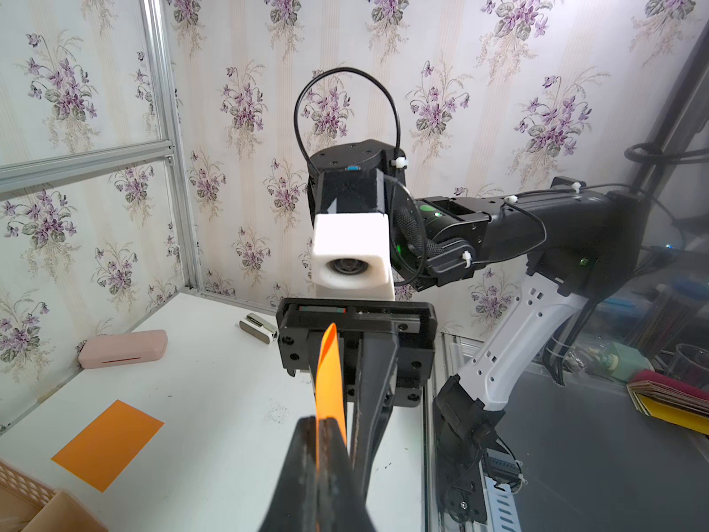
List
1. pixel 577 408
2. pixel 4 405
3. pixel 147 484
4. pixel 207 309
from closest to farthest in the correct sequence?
pixel 147 484 → pixel 4 405 → pixel 577 408 → pixel 207 309

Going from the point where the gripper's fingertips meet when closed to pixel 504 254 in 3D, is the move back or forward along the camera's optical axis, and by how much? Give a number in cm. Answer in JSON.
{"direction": "forward", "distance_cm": 21.9}

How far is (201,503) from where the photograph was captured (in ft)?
1.401

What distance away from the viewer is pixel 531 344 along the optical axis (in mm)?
441

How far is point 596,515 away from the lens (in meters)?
0.518

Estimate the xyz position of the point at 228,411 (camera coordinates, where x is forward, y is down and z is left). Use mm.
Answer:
(556, 264, 247)

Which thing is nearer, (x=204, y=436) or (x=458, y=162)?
(x=204, y=436)

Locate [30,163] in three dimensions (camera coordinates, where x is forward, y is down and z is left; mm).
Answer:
(456, -169, 569)

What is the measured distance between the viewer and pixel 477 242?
0.290 meters

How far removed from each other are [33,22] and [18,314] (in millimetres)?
480

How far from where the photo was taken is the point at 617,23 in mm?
546

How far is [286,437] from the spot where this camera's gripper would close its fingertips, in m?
0.515

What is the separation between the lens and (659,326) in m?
0.805

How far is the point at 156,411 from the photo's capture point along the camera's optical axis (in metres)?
0.532

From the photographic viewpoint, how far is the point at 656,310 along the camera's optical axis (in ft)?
2.620

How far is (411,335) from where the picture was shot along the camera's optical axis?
19.6 cm

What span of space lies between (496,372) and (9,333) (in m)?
0.828

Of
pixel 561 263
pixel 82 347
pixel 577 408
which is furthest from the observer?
pixel 577 408

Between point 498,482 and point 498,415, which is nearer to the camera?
point 498,415

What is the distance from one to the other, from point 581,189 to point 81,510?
711 millimetres

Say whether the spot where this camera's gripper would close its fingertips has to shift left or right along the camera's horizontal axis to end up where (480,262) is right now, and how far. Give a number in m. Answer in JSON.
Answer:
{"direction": "right", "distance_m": 0.128}

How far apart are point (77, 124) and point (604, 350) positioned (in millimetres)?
1262

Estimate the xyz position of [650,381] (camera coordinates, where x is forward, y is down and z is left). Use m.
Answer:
(0.726, 0.232, -0.631)

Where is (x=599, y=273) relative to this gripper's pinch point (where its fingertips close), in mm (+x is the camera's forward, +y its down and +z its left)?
(291, -42, -295)

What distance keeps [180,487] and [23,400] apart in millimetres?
375

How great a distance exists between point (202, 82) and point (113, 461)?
768 millimetres

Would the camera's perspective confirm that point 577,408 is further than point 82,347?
Yes
